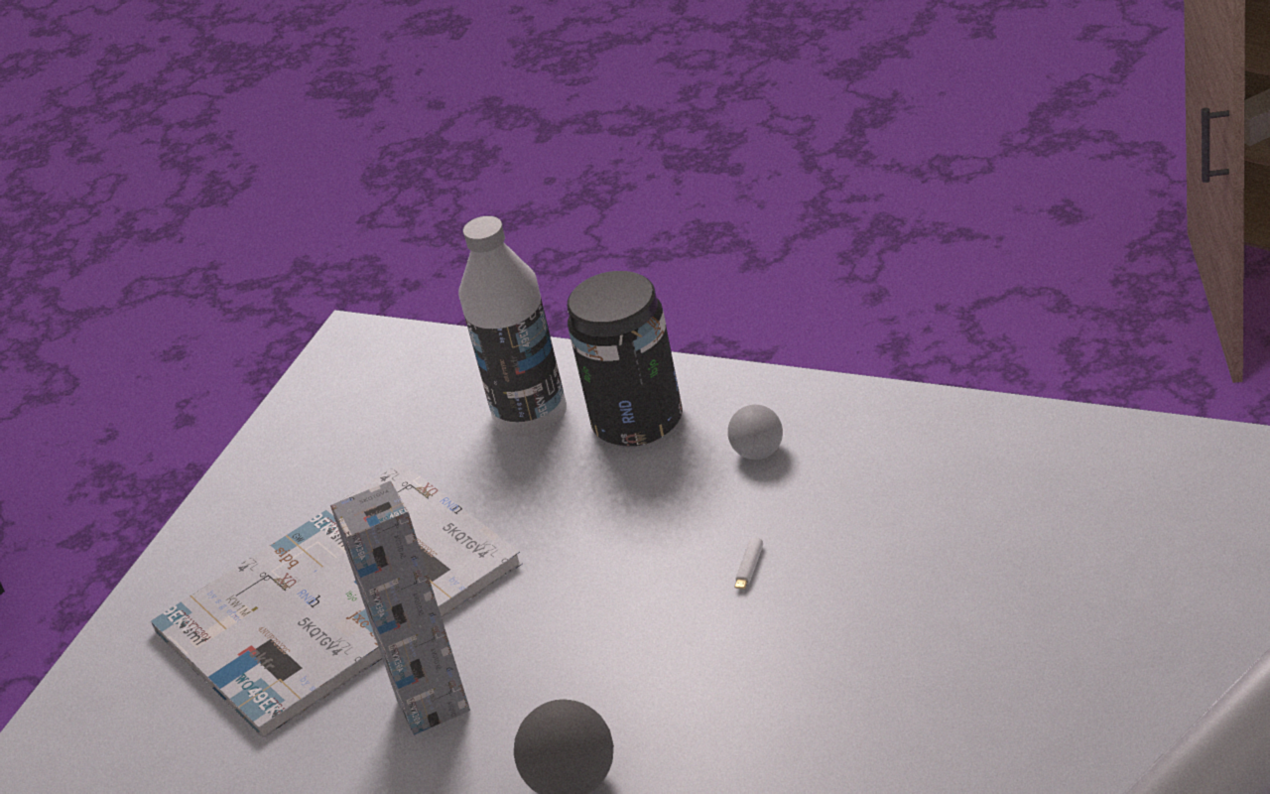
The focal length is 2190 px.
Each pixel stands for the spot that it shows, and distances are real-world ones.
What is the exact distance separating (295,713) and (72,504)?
185.9 cm

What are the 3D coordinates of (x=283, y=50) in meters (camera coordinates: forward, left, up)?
(4.346, 0.698, 0.689)

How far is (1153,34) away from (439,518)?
251.1 centimetres

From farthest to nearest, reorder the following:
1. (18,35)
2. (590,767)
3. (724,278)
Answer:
(18,35), (724,278), (590,767)

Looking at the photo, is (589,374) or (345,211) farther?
(345,211)

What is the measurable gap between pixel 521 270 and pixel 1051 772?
1.876 ft

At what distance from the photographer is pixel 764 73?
3963 millimetres

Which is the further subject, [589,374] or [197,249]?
[197,249]

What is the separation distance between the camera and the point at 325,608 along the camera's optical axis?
5.356 ft

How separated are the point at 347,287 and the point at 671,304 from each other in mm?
571

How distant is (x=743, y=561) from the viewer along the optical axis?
1.603 meters

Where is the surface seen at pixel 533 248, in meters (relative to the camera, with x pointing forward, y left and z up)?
(3.651, 0.170, 0.247)

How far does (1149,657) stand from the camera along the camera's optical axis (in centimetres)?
147.5

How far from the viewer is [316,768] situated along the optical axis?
1525 mm

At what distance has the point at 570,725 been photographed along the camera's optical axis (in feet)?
4.685

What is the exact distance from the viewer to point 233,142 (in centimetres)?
409.4

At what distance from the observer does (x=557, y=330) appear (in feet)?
11.350
